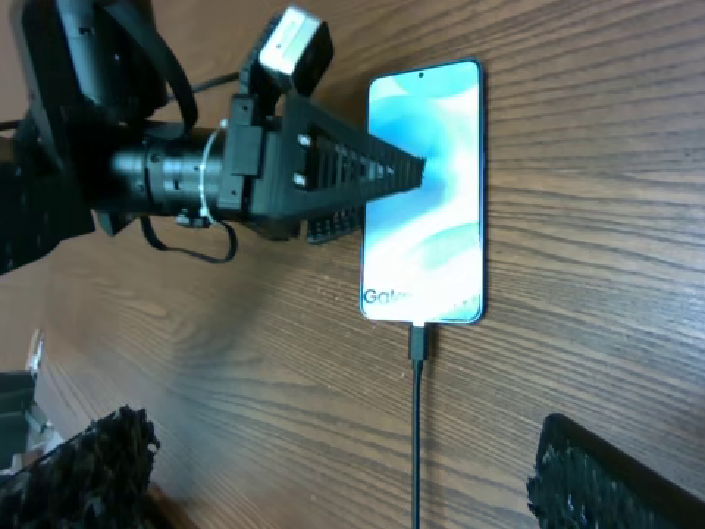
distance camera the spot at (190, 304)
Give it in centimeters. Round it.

50 cm

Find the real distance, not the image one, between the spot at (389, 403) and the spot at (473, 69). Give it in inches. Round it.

9 in

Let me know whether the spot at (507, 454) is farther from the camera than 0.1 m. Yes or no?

yes

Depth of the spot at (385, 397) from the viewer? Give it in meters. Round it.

0.31 m

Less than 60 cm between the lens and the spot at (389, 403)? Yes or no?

yes

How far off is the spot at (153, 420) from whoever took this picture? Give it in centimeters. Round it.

54 cm

